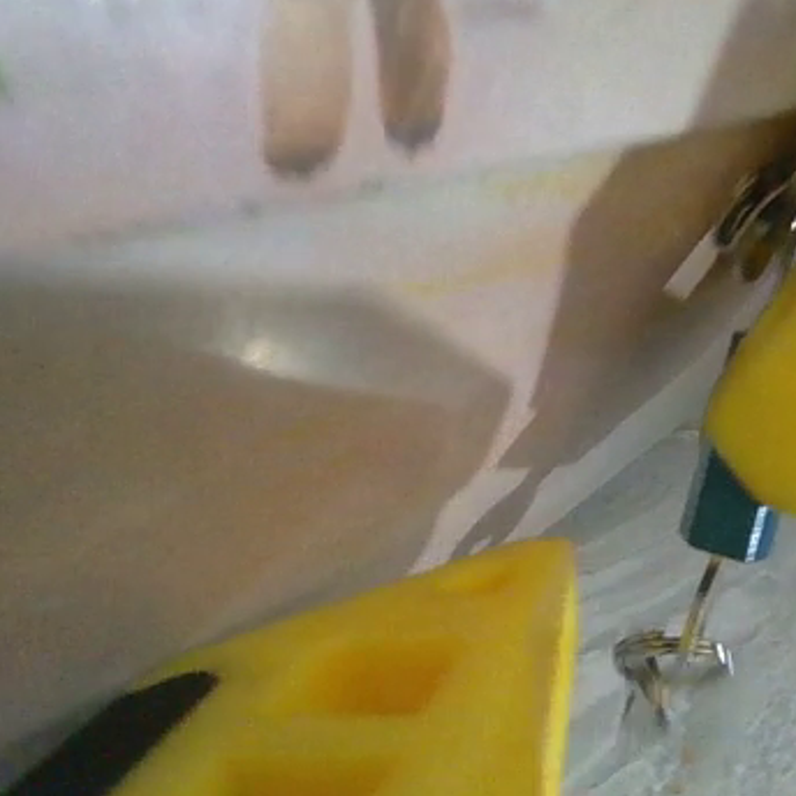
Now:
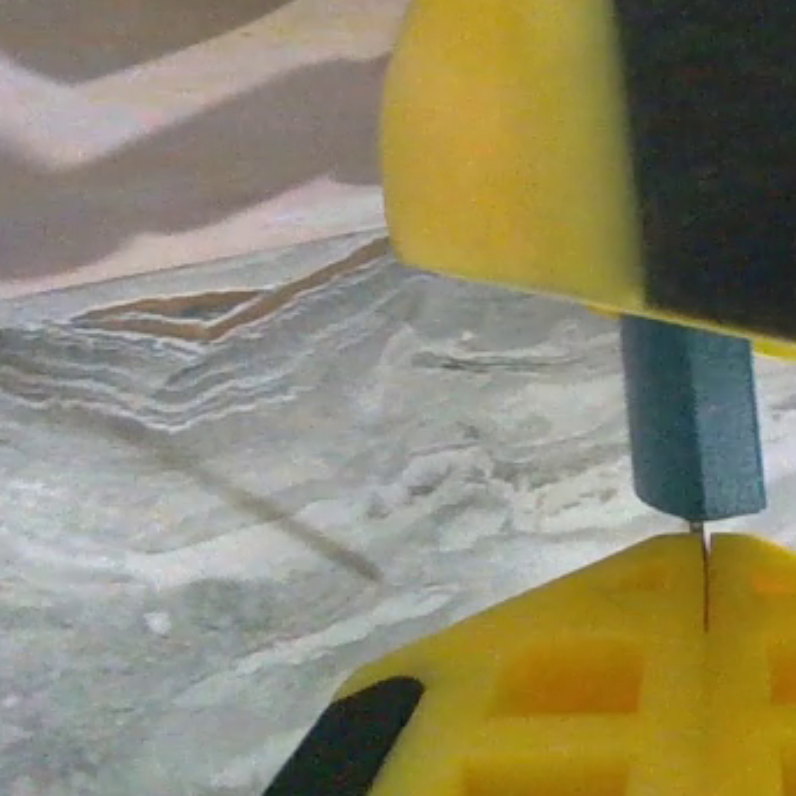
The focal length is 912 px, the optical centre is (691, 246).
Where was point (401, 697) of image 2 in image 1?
on the gripper
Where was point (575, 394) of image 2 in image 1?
hidden
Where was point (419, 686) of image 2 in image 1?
on the gripper
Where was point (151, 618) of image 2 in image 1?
out of view
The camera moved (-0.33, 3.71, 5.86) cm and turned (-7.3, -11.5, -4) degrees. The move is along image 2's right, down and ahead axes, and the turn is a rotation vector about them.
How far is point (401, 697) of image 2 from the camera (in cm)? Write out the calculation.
Match in image 1: it moves with the camera, so can't triangulate
Depth by eye ≈ 6.2 cm
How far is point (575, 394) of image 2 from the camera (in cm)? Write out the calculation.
Match in image 1: hidden, so can't triangulate
Depth by eye ≈ 14.4 cm
